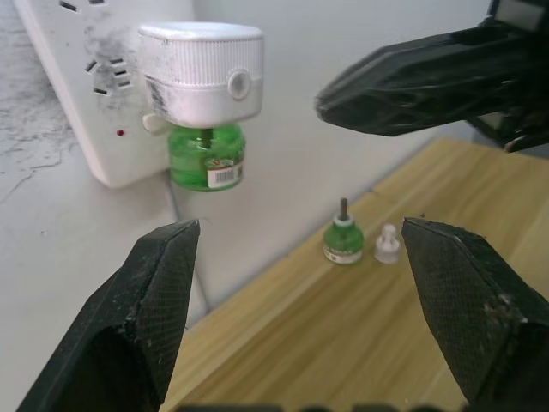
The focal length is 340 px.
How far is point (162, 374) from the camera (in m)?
0.069
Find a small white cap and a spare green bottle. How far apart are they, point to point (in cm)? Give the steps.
Small white cap: pixel (389, 245), depth ~ 36.7 cm
Spare green bottle: pixel (343, 241), depth ~ 36.9 cm
Difference in the image plane ~ 4.9 cm
Depth difference = 36.9 - 36.7 = 0.2 cm
Straight-line distance = sqrt(difference in the image plane**2 + depth difference**2) = sqrt(4.9**2 + 0.2**2) = 4.9 cm
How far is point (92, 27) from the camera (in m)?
0.174
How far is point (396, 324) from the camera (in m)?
0.303
